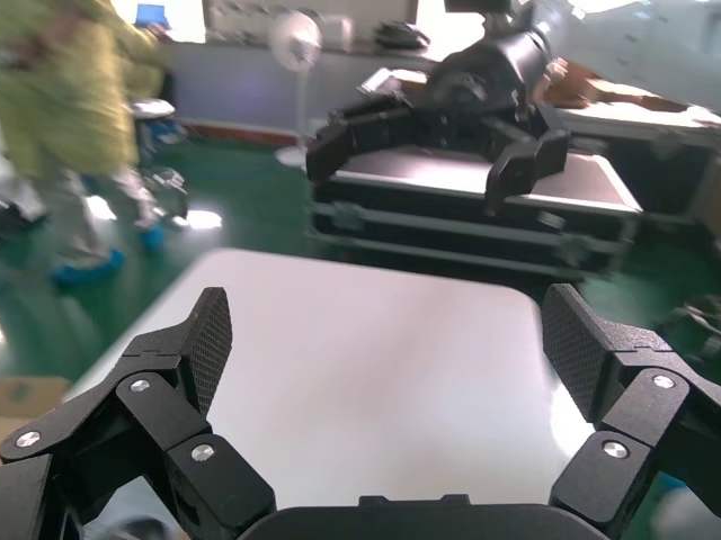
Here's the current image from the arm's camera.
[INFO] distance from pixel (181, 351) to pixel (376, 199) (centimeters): 187.0
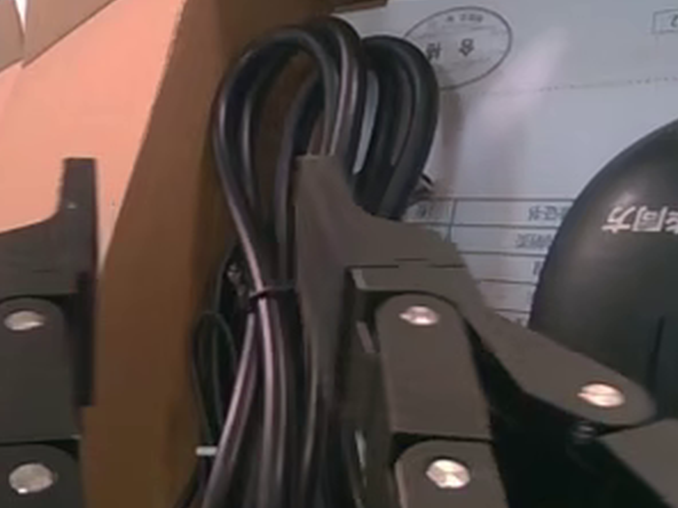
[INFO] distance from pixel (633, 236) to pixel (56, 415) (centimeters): 11.8
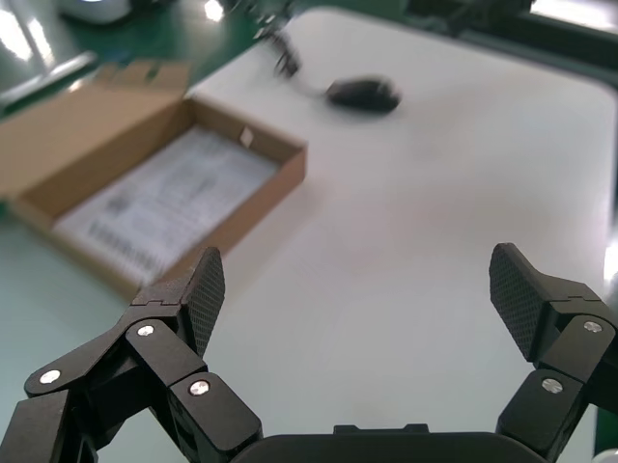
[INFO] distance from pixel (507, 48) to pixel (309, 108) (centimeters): 144.9
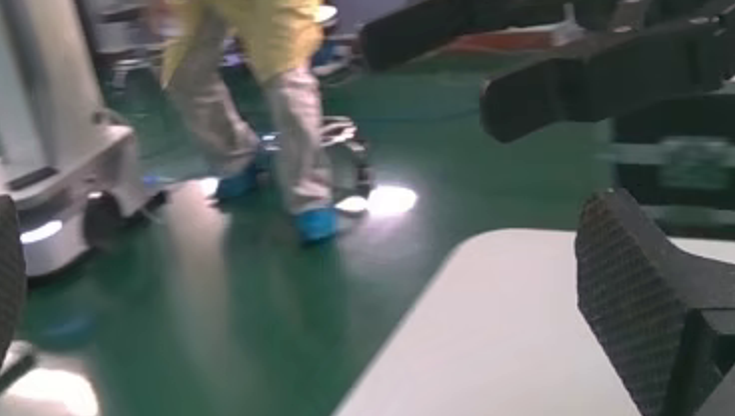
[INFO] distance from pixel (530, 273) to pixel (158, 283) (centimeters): 173.5
